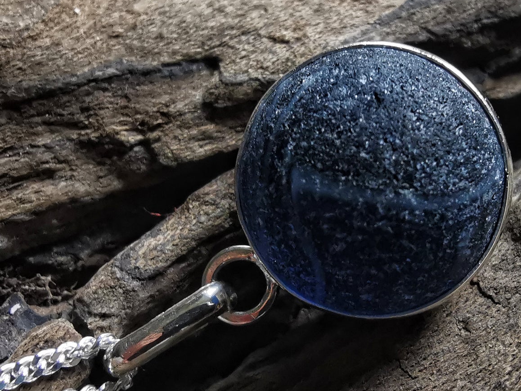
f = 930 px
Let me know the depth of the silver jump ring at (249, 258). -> 0.071 m
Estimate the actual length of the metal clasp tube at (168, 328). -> 0.011 m
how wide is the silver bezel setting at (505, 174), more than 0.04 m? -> No
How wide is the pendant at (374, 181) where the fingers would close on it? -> 0.019 m
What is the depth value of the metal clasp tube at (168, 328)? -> 0.069 m
